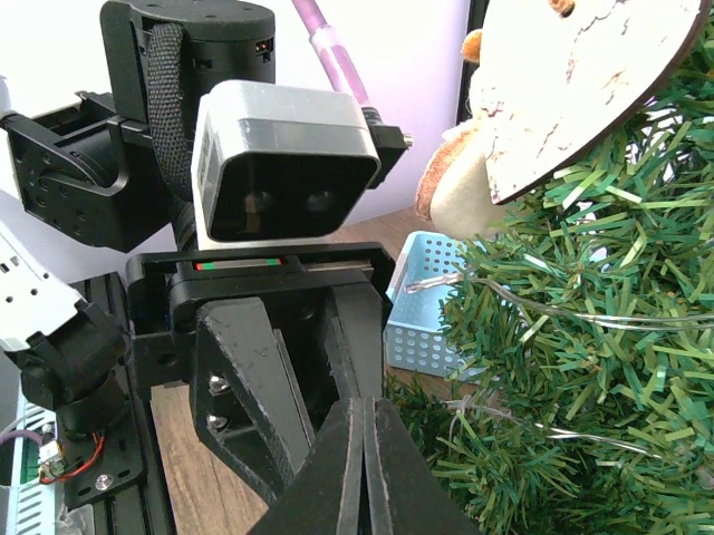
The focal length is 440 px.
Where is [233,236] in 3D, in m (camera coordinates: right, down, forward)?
(-0.036, -0.009, 0.128)

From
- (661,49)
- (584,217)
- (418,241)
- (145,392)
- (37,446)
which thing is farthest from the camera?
(418,241)

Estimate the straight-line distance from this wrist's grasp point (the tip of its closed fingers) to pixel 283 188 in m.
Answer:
0.061

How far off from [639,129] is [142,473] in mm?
490

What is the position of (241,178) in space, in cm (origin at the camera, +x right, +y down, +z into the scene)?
(-2.7, -2.1, 10.4)

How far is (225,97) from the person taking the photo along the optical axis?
0.337 ft

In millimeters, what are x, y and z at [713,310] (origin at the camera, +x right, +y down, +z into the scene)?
(102, 12, 122)

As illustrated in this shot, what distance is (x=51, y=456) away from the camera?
1.420 ft

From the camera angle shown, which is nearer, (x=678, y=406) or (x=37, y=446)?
(x=678, y=406)

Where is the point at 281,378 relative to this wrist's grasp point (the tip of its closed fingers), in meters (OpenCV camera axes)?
(-0.023, -0.002, 0.033)

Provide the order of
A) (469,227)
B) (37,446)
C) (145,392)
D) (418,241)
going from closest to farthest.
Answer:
(145,392) < (469,227) < (37,446) < (418,241)

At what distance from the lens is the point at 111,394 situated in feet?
1.485

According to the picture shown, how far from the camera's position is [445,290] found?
2.178ft

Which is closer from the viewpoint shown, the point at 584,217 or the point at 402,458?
the point at 402,458

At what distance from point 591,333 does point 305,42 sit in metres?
0.693

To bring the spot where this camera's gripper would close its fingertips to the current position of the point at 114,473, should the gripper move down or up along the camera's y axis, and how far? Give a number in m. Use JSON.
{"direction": "down", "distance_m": 0.170}

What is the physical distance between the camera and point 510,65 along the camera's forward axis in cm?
14.7

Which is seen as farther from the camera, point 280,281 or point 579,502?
point 579,502

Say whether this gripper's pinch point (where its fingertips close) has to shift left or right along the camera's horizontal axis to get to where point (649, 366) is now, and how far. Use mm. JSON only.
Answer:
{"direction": "right", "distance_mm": 80}

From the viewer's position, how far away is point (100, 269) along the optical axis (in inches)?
28.20

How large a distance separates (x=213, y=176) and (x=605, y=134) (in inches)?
4.17

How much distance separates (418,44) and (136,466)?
31.06 inches

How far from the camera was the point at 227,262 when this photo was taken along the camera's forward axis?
152 millimetres

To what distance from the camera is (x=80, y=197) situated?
21.5 cm

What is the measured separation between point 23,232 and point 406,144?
0.713 m

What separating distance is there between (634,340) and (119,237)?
0.742 ft

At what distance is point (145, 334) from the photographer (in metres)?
0.144
